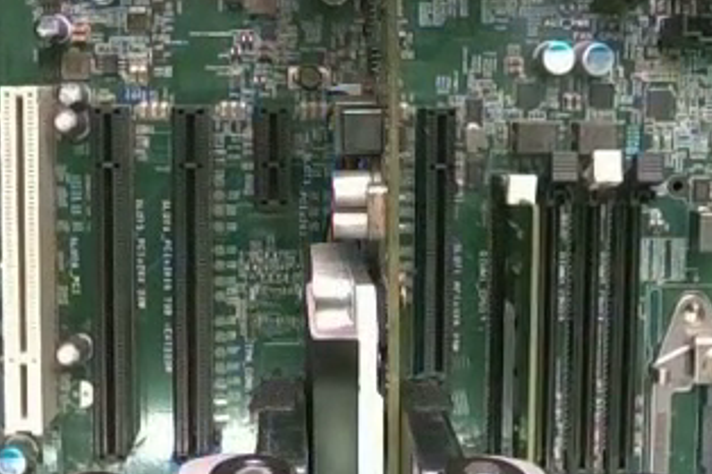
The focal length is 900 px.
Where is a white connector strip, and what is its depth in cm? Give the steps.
Pixel: (30, 189)
Endpoints: (27, 87), (27, 432)
Apparent size = 432 − 87 = 345 px
Physical size ≈ 8.5 cm
Depth = focal length × physical size / apparent size = 900 × 8.5 / 345 = 22.2 cm
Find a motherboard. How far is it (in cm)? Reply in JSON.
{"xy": [690, 202], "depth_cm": 22.9}
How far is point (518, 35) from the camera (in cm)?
22.7
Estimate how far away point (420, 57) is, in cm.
22.8
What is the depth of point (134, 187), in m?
0.228
